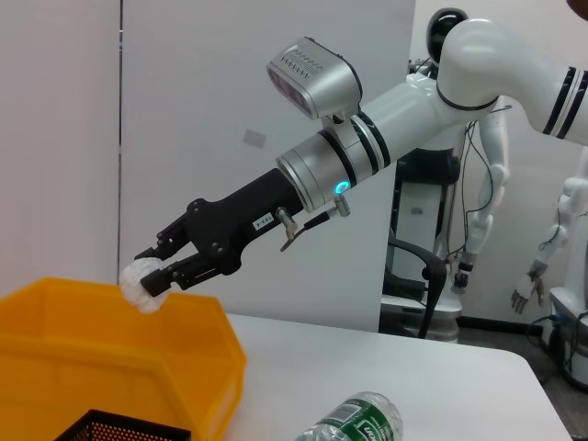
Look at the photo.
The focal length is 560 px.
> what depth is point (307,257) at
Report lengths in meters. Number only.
0.816
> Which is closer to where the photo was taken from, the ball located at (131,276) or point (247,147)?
ball located at (131,276)
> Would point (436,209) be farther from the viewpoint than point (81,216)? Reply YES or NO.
YES.
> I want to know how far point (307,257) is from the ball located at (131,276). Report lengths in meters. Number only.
0.381
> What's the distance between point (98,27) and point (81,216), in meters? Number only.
0.248
